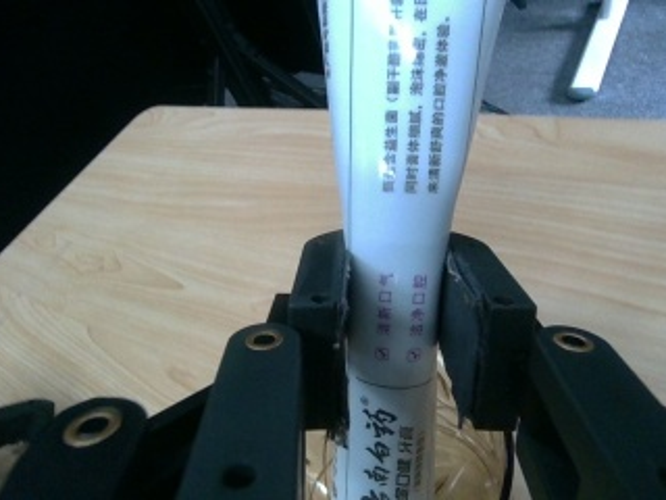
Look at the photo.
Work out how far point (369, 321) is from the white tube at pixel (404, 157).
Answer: Around 3.3 centimetres, point to point.
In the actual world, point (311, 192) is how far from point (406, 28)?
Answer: The distance is about 27.0 centimetres.
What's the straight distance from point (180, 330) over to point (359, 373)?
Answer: That's roughly 23.2 centimetres.
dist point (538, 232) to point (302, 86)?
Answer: 124.5 centimetres
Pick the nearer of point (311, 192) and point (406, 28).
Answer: Point (406, 28) is closer.
